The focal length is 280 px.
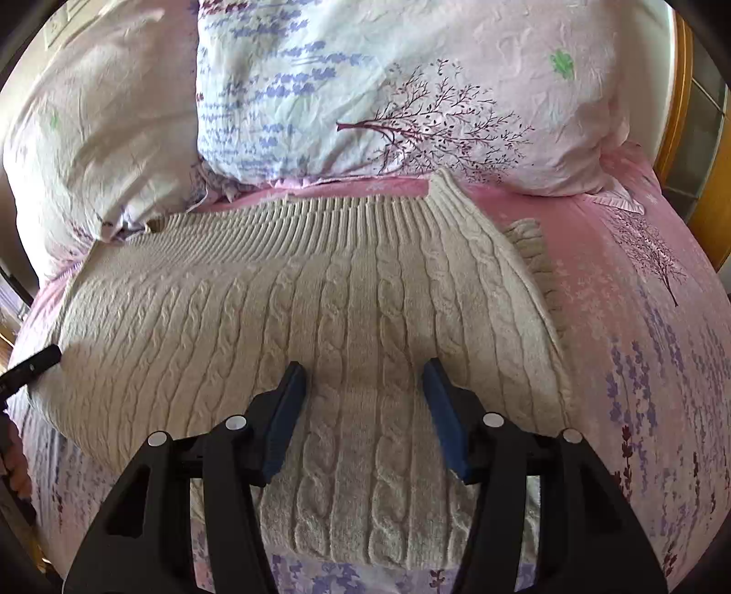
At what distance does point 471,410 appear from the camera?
8.2 centimetres

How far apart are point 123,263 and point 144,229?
0.052 meters

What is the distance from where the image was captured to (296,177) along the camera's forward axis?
225mm

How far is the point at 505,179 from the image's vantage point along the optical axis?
0.189 m

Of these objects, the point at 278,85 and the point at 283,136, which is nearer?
the point at 278,85

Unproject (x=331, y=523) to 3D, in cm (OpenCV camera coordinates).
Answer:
(-1.2, 8.4, 7.9)

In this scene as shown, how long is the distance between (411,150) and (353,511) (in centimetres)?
21.5

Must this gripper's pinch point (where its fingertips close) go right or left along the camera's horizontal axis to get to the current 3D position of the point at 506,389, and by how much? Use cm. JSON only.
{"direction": "right", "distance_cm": 5.9}

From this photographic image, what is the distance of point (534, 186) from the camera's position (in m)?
0.189

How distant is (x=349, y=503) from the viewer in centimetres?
8.4

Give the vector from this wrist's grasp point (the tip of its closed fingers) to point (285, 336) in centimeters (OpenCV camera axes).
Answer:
(-4.0, -1.7, 0.5)

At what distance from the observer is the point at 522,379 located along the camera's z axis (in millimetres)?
104

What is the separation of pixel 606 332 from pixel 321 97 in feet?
0.800

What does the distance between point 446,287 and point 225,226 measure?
0.195 m

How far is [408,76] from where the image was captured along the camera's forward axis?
0.460 ft

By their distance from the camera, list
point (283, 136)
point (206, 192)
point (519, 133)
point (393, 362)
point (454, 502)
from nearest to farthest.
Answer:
point (454, 502) → point (393, 362) → point (519, 133) → point (283, 136) → point (206, 192)

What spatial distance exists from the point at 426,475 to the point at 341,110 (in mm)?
213

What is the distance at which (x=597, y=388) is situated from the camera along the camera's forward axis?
4.32 inches

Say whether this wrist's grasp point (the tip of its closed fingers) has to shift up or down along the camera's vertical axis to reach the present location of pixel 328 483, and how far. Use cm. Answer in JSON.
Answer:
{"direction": "down", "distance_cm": 3.5}

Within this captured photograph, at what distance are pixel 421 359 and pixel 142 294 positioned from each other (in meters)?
0.205

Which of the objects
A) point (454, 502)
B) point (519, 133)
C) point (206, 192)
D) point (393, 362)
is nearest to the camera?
point (454, 502)

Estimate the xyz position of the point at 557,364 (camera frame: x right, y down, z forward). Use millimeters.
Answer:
(86, 30, 101)

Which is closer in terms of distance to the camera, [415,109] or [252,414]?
[252,414]

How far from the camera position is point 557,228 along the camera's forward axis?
0.182m

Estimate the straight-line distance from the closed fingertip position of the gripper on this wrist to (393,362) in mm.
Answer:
16

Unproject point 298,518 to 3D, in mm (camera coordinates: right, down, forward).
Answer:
(-26, 85, 81)

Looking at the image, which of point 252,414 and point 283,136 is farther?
point 283,136
